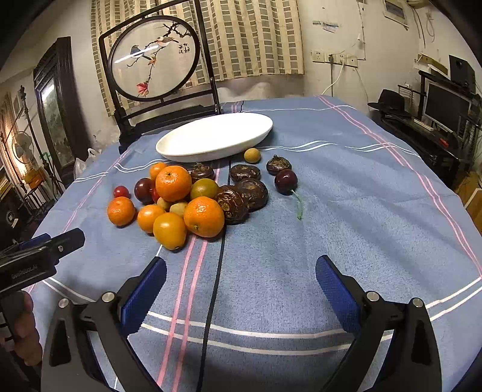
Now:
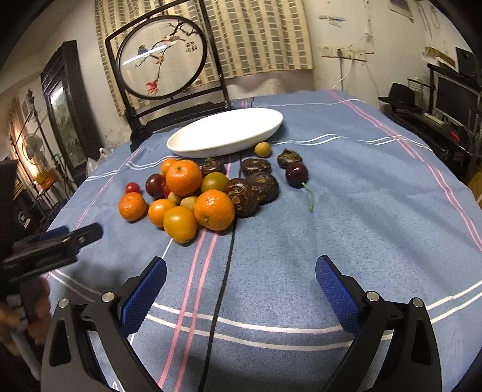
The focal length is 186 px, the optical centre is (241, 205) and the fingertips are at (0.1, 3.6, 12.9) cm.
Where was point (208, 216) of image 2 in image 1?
[198, 223]
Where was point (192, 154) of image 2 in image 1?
[181, 158]
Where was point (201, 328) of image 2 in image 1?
[193, 335]
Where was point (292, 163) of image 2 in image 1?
[282, 170]
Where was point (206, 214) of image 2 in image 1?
[196, 221]
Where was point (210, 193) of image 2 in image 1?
[200, 200]
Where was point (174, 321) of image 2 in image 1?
[167, 328]
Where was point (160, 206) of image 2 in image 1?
[150, 212]
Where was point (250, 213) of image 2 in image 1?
[240, 220]
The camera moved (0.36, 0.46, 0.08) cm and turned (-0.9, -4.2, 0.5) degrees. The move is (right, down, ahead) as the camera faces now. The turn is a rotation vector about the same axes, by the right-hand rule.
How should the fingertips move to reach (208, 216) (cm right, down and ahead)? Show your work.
Match in image 1: (198, 223)
Lens distortion: small
Corrected for the turn = (198, 223) rotated by (0.9, 4.2, -0.5) degrees = (212, 220)
Parallax in x = 212 - 208 = 4 px, too small to triangulate
Depth by eye ~ 18.0 cm
Right of the camera = (x - centre x) * depth / focal length = (208 - 241) * 18.0 / 186 = -3.2 cm
Down from the camera = (y - centre y) * depth / focal length = (216 - 205) * 18.0 / 186 = 1.1 cm
From the fingertips = (right, down, depth) - fingertips = (-3.2, 1.1, 18.0) - (0.1, 3.6, 12.9) = (-3.3, -2.5, 5.1) cm
Would closing now pinch that exact spot? no
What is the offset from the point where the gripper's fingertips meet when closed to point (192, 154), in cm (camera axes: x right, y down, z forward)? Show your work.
Match in image 1: (181, 158)
Lens distortion: small
Corrected for the turn = (181, 158) rotated by (0.9, 4.2, -0.5) degrees = (195, 156)
Parallax in x = 195 - 192 = 3 px, too small to triangulate
Depth by eye ~ 30.4 cm
Right of the camera ~ -8.6 cm
Down from the camera ~ -8.7 cm
From the fingertips = (right, down, depth) - fingertips = (-8.6, -8.7, 30.4) - (0.1, 3.6, 12.9) = (-8.7, -12.3, 17.5) cm
Would closing now pinch that exact spot? no
